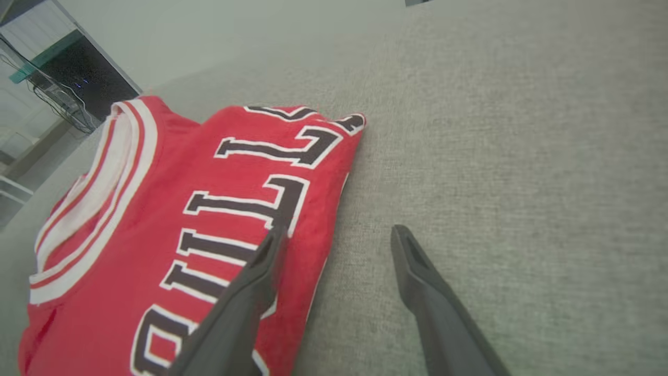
Operator: Is pixel x=140, y=249 located more distant from the camera compared to pixel x=199, y=48?
Robot: No.
Operator: How much is the distance from pixel x=390, y=175 to pixel x=199, y=48? Answer in a sentence.
Robot: That's roughly 881 mm.
Operator: Can you tell if pixel x=534, y=251 is more than 200 mm away from the camera?
Robot: No.
Operator: How far off is pixel x=129, y=226 from pixel x=247, y=176? Tell me briefly.
Robot: About 80 mm apart.
Operator: What's the camera depth reading for pixel x=247, y=176? Tell me briefly.
Robot: Maybe 130 mm.
Operator: How much distance separates the camera from pixel x=129, y=226? Answer in a sentence.
Robot: It's 147 mm away.
Operator: Can you tell how far pixel x=390, y=175 is from the camera? Answer in a sentence.
Robot: It's 145 mm away.
